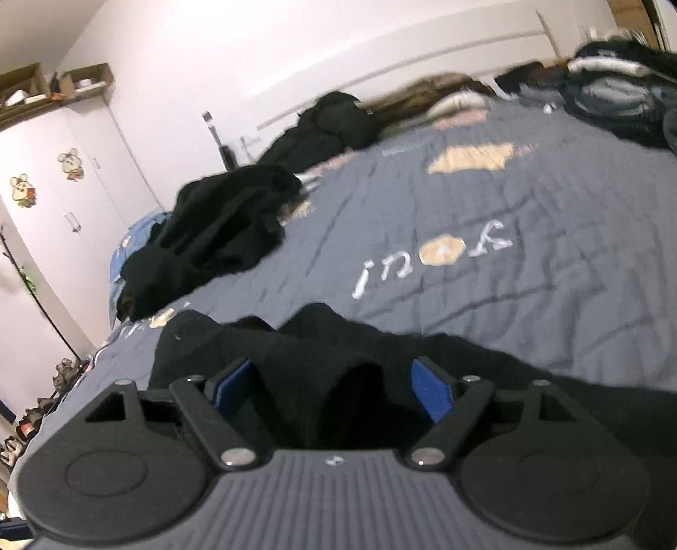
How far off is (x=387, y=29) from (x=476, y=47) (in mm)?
464

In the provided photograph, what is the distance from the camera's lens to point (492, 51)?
47.74 inches

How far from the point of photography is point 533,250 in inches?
11.96

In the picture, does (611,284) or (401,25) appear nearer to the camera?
(611,284)

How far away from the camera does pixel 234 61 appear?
1.590m

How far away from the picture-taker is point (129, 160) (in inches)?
81.91

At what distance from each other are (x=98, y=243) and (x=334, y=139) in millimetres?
1708

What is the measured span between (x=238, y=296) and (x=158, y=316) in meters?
0.249

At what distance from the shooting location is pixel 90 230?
1.707 m

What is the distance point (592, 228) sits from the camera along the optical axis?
281mm

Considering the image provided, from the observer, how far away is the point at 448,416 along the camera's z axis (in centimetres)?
7.3

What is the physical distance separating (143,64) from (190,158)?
34.57 inches

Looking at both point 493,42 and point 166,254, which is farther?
point 493,42

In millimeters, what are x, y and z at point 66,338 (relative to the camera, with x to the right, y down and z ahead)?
(-1906, 424, 1632)

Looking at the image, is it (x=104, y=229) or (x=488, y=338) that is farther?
(x=104, y=229)

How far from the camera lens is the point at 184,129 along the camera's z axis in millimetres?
1933

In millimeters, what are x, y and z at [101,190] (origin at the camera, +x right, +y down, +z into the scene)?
(-1710, -630, 1818)

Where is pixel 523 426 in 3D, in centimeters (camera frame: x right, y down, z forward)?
(4.5, 3.6, 6.3)

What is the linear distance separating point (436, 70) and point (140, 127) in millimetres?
2110

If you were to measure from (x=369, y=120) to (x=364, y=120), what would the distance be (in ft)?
0.066

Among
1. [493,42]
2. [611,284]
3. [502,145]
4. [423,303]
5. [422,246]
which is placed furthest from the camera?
[493,42]

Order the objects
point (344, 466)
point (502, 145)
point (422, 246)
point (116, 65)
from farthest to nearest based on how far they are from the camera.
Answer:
point (116, 65), point (502, 145), point (422, 246), point (344, 466)

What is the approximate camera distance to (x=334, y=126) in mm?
1300
